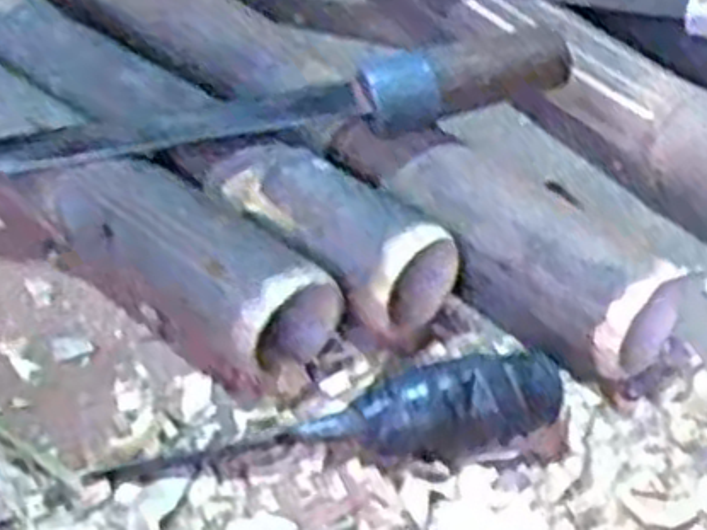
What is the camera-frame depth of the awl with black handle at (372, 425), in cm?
50.0
